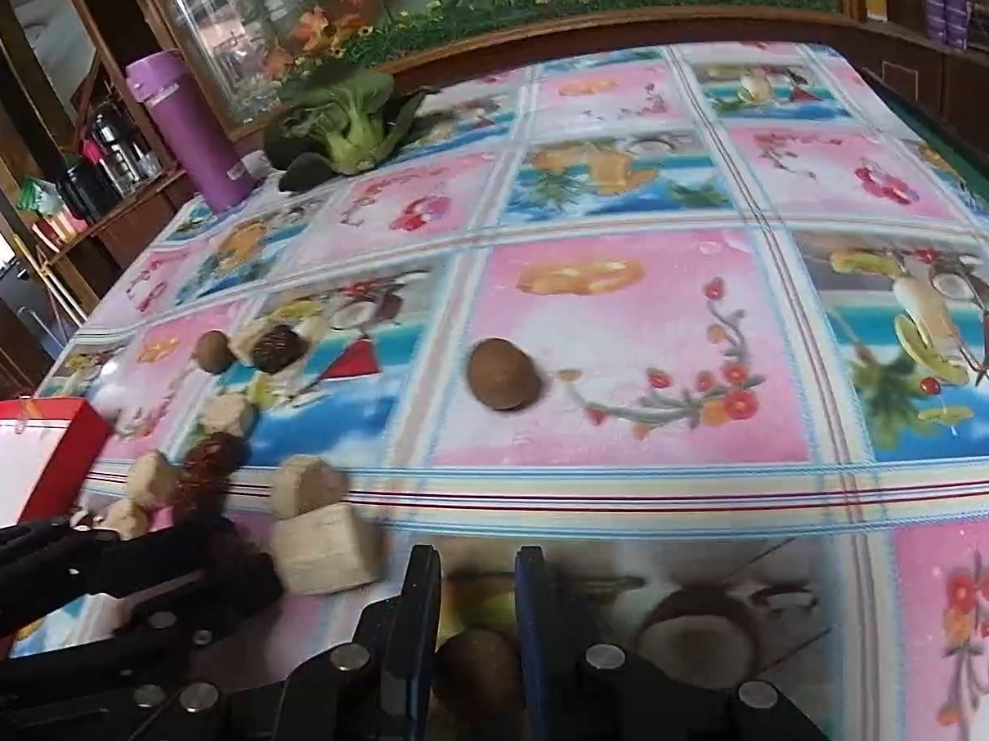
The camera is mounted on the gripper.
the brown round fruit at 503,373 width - 2.6cm
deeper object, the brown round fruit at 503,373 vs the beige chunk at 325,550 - the brown round fruit
